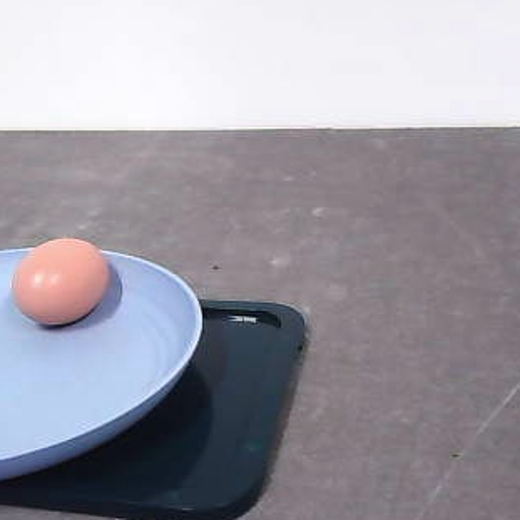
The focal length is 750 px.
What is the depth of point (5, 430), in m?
0.336
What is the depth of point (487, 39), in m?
0.639
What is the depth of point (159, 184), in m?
0.607
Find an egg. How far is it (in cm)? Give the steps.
Pixel: (62, 280)
Edges: (26, 315), (94, 247)
Apparent span = √((94 - 26)² + (315 - 247)²) = 96 px
Actual span ≈ 5.2 cm
Distance = focal length × actual span / apparent span = 750 × 5.2 / 96 = 40.6 cm
